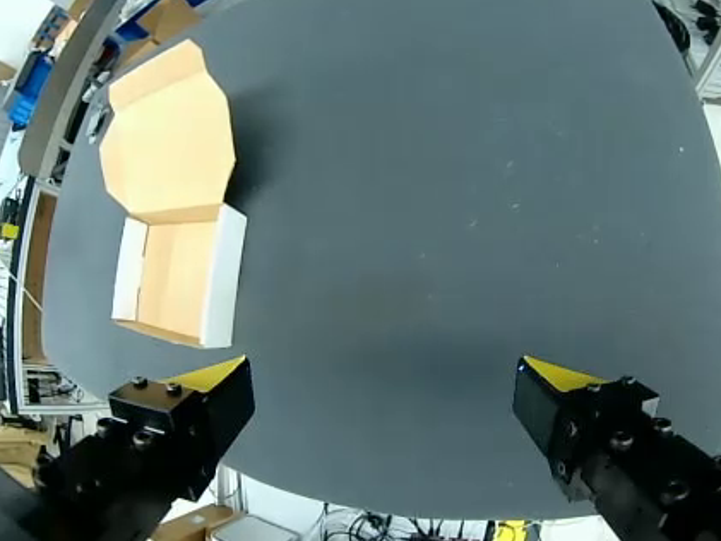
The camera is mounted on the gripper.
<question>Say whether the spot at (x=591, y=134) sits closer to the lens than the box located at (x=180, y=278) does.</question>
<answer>yep</answer>
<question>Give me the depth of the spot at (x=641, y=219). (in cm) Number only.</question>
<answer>22.6</answer>
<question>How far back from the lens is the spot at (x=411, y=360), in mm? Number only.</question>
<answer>286</answer>
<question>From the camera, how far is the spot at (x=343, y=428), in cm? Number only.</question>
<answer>30.0</answer>
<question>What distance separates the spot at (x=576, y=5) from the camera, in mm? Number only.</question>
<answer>266</answer>
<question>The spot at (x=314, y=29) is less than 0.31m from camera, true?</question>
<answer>nope</answer>
